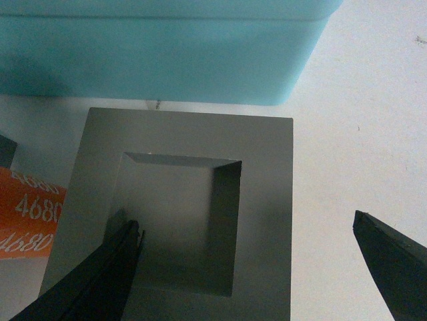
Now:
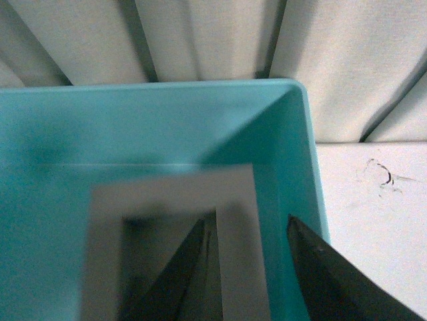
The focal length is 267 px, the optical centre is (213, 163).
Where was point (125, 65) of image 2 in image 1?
out of view
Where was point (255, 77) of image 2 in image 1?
out of view
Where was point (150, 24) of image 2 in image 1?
out of view
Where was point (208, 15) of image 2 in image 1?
out of view
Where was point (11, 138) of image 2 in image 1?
out of view
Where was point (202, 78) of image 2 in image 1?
out of view
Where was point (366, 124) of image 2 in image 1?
out of view
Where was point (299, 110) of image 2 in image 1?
out of view
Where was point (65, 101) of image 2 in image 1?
out of view
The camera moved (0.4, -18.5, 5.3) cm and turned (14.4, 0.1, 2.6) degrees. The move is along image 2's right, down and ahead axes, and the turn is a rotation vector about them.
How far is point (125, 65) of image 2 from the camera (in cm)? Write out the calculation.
Same point in image 1: out of view, so can't triangulate
Estimated depth ≈ 19.1 cm
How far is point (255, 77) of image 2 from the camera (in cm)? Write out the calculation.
Same point in image 1: out of view, so can't triangulate
Estimated depth ≈ 19.4 cm
